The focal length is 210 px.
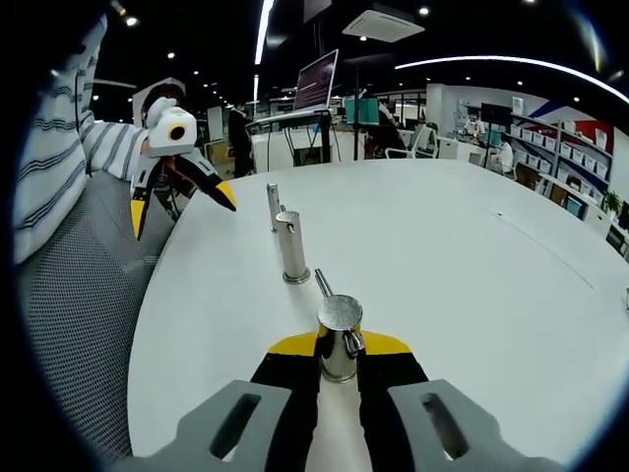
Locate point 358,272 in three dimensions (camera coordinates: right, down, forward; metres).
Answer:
(0.043, 0.035, 0.197)

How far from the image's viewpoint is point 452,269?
0.609 ft

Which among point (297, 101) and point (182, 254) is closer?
point (182, 254)

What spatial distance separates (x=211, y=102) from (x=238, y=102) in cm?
76.5

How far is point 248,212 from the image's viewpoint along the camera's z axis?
343 millimetres

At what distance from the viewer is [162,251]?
0.834ft

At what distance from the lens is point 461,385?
8.5cm

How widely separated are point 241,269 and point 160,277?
0.114m

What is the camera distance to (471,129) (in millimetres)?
2910

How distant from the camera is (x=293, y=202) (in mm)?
365

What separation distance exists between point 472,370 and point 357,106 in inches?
75.49

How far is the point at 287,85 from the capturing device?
14.895 ft

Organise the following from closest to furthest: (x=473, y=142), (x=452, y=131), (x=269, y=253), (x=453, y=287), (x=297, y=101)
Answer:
(x=453, y=287) → (x=269, y=253) → (x=297, y=101) → (x=473, y=142) → (x=452, y=131)

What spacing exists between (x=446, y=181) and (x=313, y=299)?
0.497m

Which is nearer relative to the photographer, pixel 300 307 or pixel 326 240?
pixel 300 307

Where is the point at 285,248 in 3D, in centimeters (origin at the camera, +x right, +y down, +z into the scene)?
(-2.4, 1.1, 17.5)

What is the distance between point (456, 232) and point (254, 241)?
27.8 centimetres

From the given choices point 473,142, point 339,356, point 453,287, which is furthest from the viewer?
point 473,142

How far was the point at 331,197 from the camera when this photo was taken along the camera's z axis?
373 millimetres

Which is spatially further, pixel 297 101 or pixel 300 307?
pixel 297 101

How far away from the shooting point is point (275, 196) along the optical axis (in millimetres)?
251

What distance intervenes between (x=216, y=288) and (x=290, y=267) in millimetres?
81

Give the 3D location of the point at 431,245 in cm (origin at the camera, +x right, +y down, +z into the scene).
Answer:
(14.2, 1.1, 22.6)
